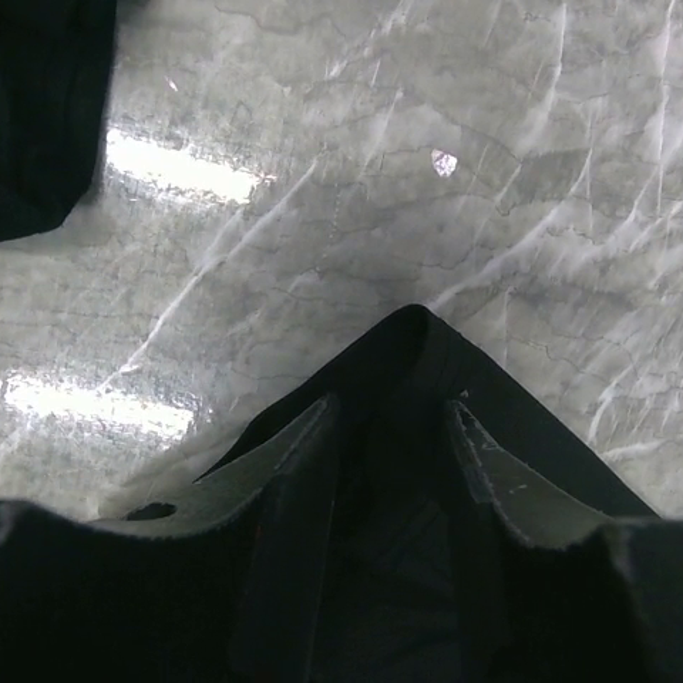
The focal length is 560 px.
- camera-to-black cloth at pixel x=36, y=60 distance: 108mm
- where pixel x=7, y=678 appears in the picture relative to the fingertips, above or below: below
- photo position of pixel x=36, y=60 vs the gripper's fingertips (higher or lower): higher
